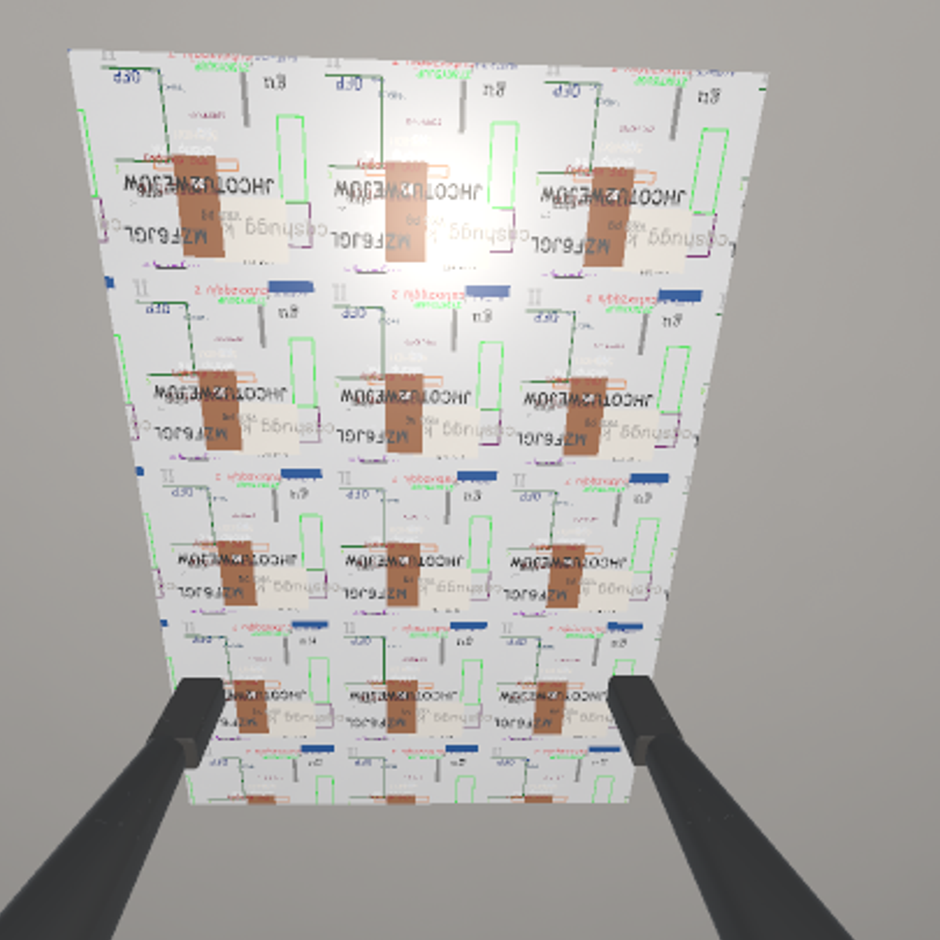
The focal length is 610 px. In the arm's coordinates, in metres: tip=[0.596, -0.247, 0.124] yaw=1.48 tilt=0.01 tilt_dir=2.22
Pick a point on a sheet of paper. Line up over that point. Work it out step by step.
Sheet of paper: pixel (414, 398)
Going straight down, the gripper lands at: (414, 508)
Error right in the image ≈ 0.000 m
Error up in the image ≈ 0.043 m
Image right, in the arm's axes = (cos(yaw), sin(yaw)) = (cos(1.48), sin(1.48)) = (0.091, 0.996)
Image up, in the arm's axes = (-sin(yaw), cos(yaw)) = (-0.996, 0.091)
Move = error right * image right + error up * image up = 0.000 * (0.091, 0.996) + 0.043 * (-0.996, 0.091) = (-0.043, 0.004) m
Target = tip + move = (0.596, -0.247) + (-0.043, 0.004) = (0.553, -0.243) m
Length of the move = sqrt((-0.043)^2 + 0.004^2) = 0.043 m
Lined up already (within 0.02 m)? 0.043 >= 0.02, so no
